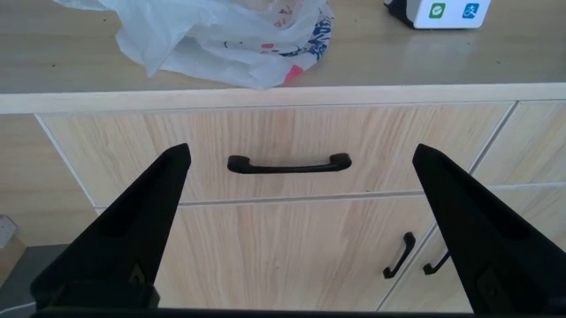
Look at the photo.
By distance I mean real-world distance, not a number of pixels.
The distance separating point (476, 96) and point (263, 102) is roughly 19.4 cm.
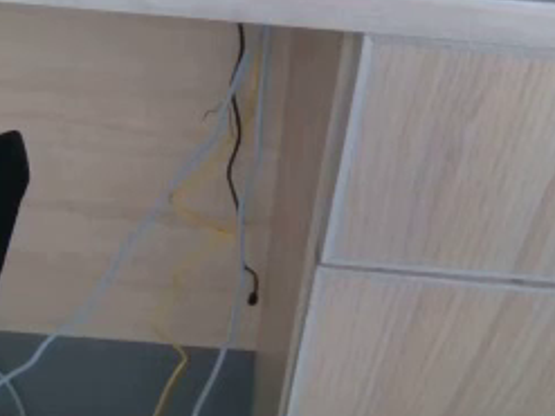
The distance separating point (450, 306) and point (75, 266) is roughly 79.2 cm.
